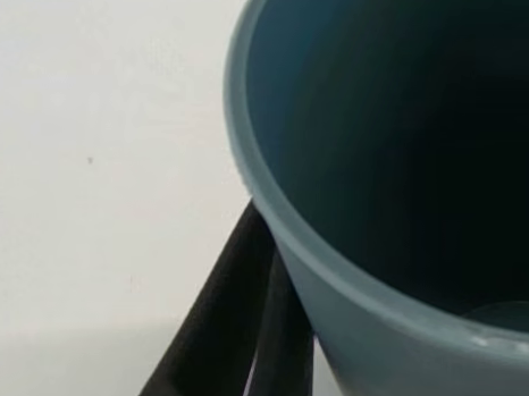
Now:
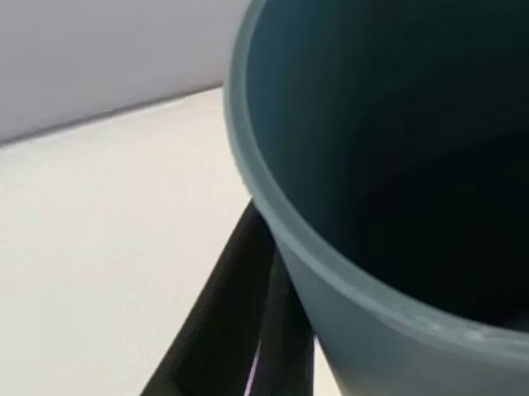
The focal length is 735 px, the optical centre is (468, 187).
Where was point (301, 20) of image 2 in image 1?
on the gripper
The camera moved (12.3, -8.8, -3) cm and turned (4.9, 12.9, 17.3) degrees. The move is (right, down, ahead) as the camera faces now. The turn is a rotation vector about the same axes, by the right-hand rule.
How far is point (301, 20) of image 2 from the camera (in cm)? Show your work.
Match in image 1: it moves with the camera, so can't triangulate
Depth: about 9.8 cm
